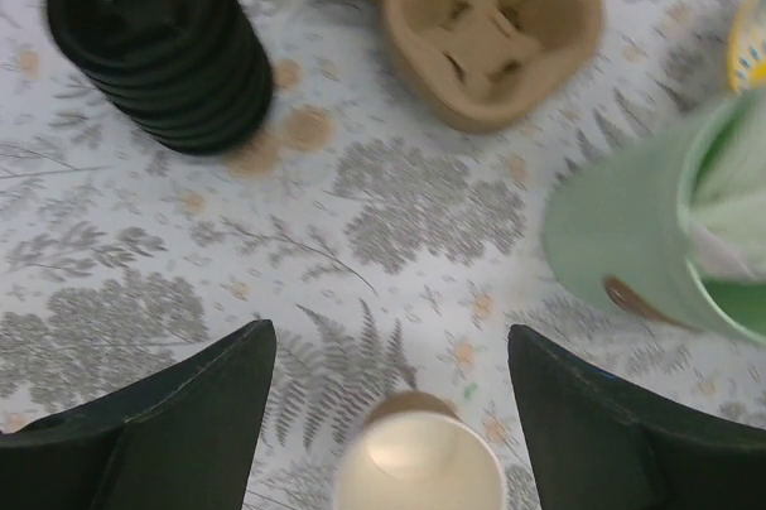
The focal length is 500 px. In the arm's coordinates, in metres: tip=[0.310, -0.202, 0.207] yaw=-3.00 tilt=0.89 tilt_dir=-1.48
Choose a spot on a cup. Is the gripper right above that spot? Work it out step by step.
Cup: pixel (419, 485)
Where the gripper would land: (375, 304)
Error right in the picture ≈ 0.029 m
Error up in the picture ≈ -0.115 m
Picture right, in the arm's axes = (cos(yaw), sin(yaw)) = (cos(-3.00), sin(-3.00)) = (-0.990, -0.141)
Picture up, in the arm's axes = (-sin(yaw), cos(yaw)) = (0.141, -0.990)
Move = error right * picture right + error up * picture up = 0.029 * (-0.990, -0.141) + (-0.115) * (0.141, -0.990) = (-0.045, 0.110) m
Goal = tip + move = (0.310, -0.202) + (-0.045, 0.110) = (0.265, -0.092) m
Distance to move = sqrt((-0.045)^2 + 0.110^2) = 0.119 m
Lined up (within 0.02 m)? 0.119 >= 0.02, so no
